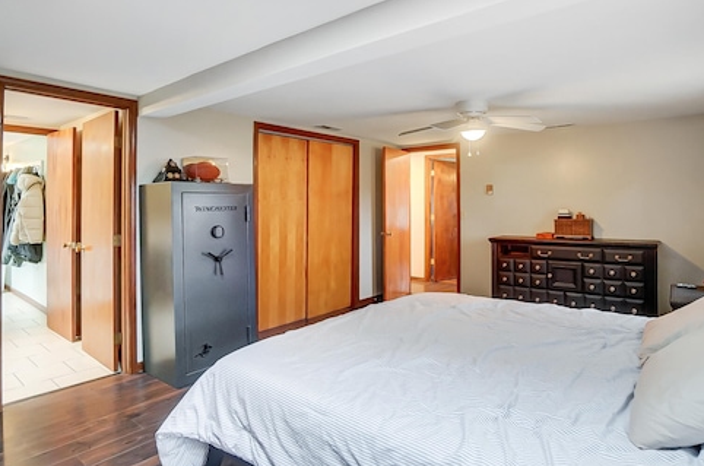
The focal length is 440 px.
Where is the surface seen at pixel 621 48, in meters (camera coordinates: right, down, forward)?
(1.49, -1.02, 2.44)

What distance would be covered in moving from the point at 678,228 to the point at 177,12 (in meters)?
4.67

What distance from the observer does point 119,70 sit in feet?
9.29

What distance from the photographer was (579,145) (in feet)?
15.6

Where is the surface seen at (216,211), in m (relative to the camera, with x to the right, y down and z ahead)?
(-1.06, -0.17, 3.47)

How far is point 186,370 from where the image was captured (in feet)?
10.8

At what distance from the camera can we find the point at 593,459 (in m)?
1.18

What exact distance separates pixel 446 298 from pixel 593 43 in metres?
1.80

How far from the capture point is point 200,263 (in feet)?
11.1

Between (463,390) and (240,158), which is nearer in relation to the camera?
(463,390)

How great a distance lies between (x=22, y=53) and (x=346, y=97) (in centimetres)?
209

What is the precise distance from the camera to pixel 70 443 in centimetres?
250

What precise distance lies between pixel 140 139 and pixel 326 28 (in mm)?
2084

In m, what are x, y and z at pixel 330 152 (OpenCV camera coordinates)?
(-0.25, -0.95, 5.22)

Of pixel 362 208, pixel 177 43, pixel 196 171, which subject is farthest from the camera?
pixel 362 208

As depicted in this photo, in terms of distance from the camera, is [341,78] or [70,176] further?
[70,176]

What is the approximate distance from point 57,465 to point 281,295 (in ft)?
8.45

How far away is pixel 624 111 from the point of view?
402cm

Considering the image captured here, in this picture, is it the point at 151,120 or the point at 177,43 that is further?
the point at 151,120

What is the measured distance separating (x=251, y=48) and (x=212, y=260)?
5.53 ft

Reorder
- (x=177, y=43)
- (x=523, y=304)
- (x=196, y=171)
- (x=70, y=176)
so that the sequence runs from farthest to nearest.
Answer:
1. (x=70, y=176)
2. (x=196, y=171)
3. (x=523, y=304)
4. (x=177, y=43)

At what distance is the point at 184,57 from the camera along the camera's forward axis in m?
2.58

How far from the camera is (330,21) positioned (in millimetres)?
2100
